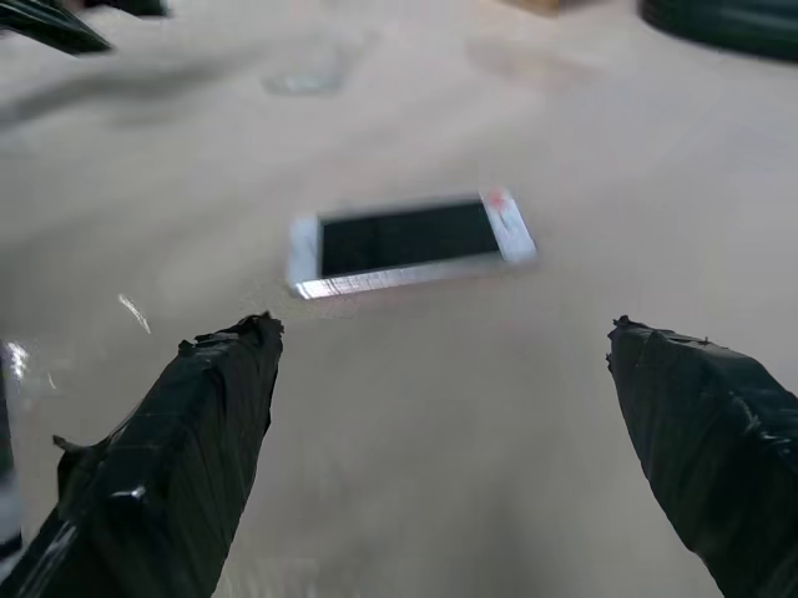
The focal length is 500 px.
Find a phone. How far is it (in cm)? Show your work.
Location: (410, 243)
Edges: (287, 261), (526, 226)
Span in pixels = √((526 − 287)² + (261 − 226)²) = 242 px
Actual span ≈ 12.2 cm
Distance = focal length × actual span / span in pixels = 500 × 12.2 / 242 = 25.2 cm
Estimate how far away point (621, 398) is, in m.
0.098
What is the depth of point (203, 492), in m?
0.065
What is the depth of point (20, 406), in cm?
20.9
